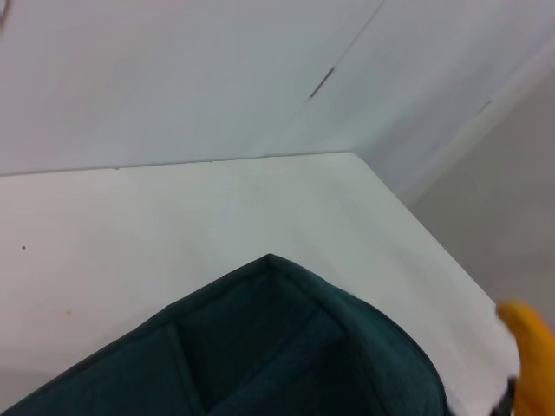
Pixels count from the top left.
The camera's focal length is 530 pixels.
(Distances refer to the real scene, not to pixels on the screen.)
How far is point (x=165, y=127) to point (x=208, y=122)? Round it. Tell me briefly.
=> Point (x=165, y=127) and point (x=208, y=122) are 0.05 meters apart.
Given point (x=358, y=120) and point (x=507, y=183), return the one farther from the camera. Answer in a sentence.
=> In terms of distance to the camera, between point (x=358, y=120) and point (x=507, y=183) the larger belongs to point (x=507, y=183).
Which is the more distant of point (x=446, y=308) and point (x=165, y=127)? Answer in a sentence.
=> Of point (x=446, y=308) and point (x=165, y=127), the more remote from the camera is point (x=446, y=308).
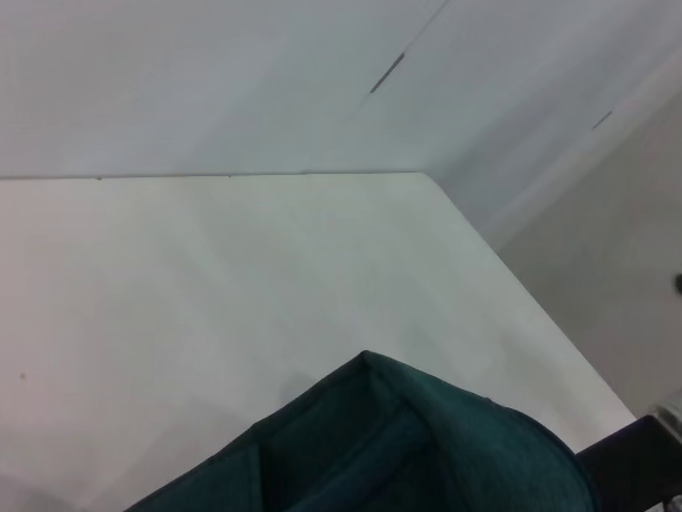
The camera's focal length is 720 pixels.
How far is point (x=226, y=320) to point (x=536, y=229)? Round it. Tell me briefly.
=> Point (x=226, y=320) and point (x=536, y=229) are 1.12 meters apart.
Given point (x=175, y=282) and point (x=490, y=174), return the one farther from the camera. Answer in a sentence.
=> In terms of distance to the camera, between point (x=175, y=282) and point (x=490, y=174) the larger belongs to point (x=490, y=174).
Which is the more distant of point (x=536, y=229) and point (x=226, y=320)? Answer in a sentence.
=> Of point (x=536, y=229) and point (x=226, y=320), the more remote from the camera is point (x=536, y=229).
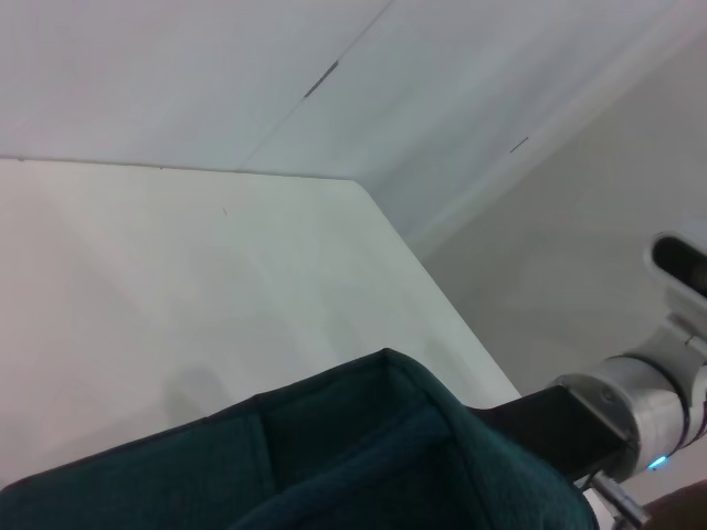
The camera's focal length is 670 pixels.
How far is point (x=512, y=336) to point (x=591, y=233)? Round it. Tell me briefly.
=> Point (x=512, y=336) and point (x=591, y=233) are 0.27 meters apart.
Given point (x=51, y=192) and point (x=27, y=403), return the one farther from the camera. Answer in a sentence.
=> In terms of distance to the camera, between point (x=51, y=192) and point (x=27, y=403) the larger belongs to point (x=51, y=192).
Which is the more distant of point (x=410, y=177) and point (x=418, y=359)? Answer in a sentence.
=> Of point (x=410, y=177) and point (x=418, y=359), the more remote from the camera is point (x=410, y=177).
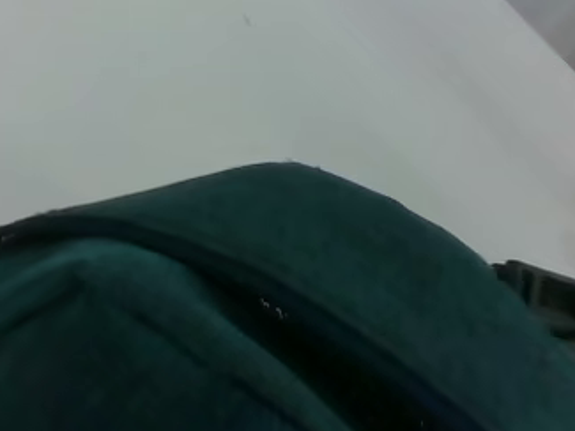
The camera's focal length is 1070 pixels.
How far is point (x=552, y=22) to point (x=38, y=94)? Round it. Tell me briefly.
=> Point (x=552, y=22) and point (x=38, y=94) are 0.96 meters apart.
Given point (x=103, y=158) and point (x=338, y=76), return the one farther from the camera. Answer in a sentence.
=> In terms of distance to the camera, between point (x=103, y=158) and point (x=338, y=76) the larger belongs to point (x=338, y=76).
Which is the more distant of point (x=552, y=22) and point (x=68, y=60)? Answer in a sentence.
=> Of point (x=552, y=22) and point (x=68, y=60), the more remote from the camera is point (x=552, y=22).
